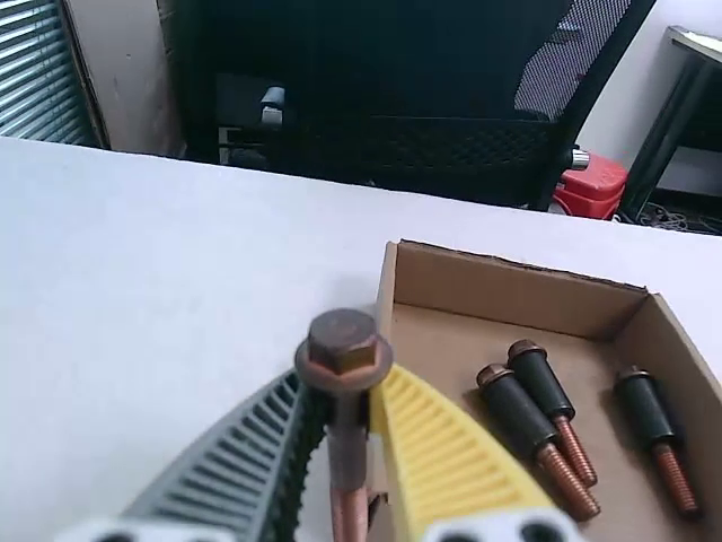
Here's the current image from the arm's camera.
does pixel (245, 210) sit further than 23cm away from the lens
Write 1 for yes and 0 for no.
1
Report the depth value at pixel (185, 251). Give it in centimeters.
Pixel (185, 251) sits 34.2cm from the camera.
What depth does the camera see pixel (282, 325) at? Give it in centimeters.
The distance between the lens and pixel (282, 325) is 29.3cm.
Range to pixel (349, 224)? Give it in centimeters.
The distance between the camera and pixel (349, 224) comes out to 40.8cm.
